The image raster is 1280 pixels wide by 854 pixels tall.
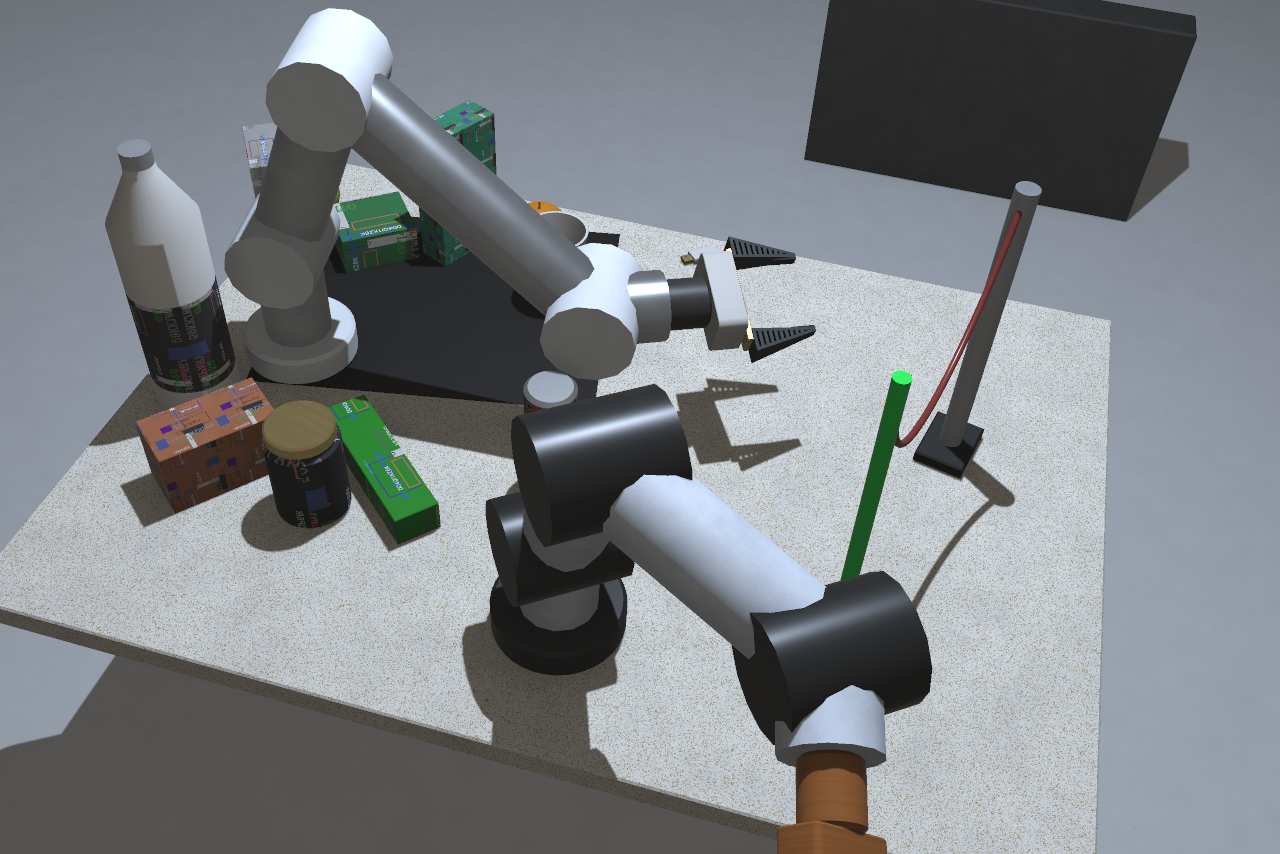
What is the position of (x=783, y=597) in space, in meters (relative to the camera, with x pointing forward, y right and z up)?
(0.871, 0.097, -0.116)

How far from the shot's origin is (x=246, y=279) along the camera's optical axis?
1.329 m

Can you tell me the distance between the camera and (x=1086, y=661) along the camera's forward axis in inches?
47.53

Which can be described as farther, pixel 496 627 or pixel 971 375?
pixel 971 375

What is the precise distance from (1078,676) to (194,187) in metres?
2.183

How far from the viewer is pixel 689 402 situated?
4.690 ft

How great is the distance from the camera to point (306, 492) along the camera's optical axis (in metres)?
1.233

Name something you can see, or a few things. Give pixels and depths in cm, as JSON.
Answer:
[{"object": "box", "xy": [385, 471], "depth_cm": 128.7}]

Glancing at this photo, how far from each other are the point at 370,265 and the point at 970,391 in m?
0.731

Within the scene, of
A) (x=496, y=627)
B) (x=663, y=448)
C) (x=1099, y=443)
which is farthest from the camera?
(x=1099, y=443)

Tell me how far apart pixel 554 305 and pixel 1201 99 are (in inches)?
100.11

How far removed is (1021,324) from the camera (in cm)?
155.2

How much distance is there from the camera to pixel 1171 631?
6.645 feet

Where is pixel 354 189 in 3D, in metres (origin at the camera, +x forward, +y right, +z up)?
(1.684, -0.374, 0.311)

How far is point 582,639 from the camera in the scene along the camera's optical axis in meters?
1.156

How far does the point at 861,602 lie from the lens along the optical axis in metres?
0.872

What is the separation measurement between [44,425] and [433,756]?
0.970 m

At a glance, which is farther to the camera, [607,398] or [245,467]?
[245,467]
